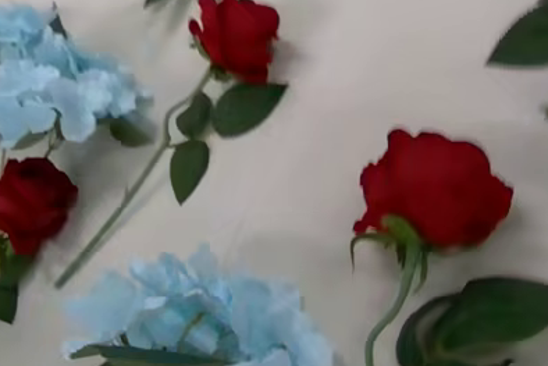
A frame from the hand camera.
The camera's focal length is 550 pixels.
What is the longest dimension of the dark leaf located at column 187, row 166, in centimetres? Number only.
5.6
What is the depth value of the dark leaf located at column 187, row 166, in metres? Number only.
0.490
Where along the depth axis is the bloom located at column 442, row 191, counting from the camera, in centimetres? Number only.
29.4
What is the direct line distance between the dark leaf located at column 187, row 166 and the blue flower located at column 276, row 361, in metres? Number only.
0.221
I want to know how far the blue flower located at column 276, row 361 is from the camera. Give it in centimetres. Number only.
30.6
